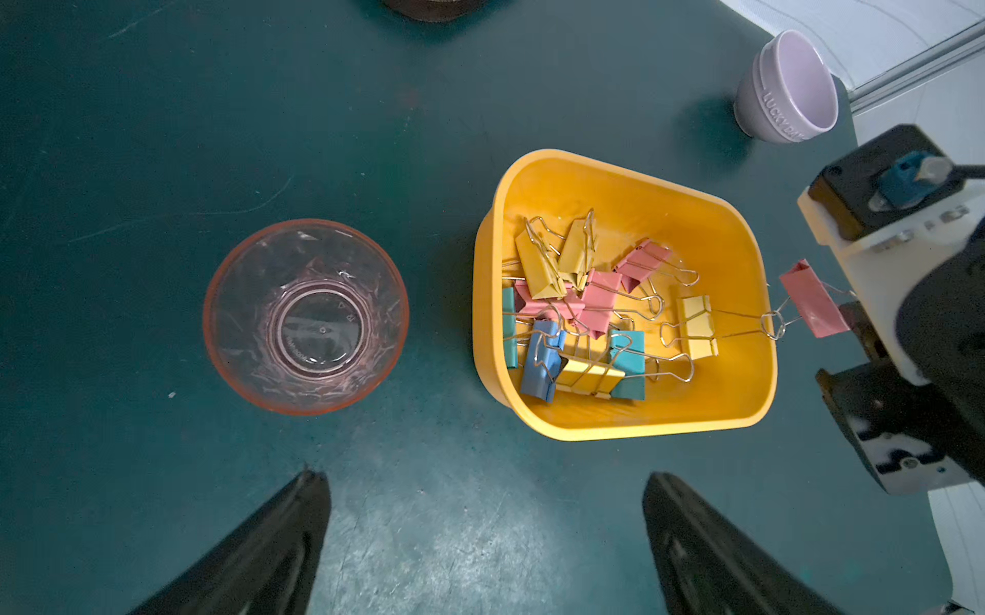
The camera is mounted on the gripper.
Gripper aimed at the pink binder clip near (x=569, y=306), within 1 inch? no
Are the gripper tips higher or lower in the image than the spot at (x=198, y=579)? higher
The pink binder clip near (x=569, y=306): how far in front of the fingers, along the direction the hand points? 6 inches
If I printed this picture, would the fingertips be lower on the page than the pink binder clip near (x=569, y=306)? yes
